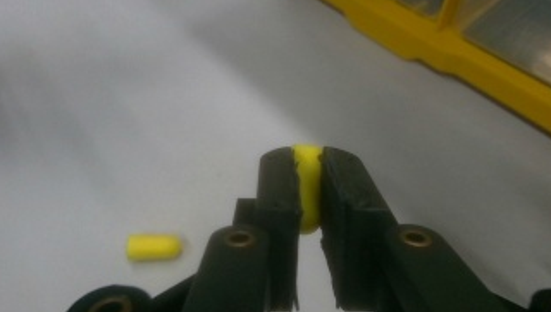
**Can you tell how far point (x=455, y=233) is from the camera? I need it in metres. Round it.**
0.18

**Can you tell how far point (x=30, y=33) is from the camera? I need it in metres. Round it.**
0.29

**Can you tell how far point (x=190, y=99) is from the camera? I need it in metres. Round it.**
0.24

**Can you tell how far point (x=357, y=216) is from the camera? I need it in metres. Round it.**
0.07

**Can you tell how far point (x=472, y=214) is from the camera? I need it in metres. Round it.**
0.18

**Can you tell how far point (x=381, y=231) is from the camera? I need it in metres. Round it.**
0.07

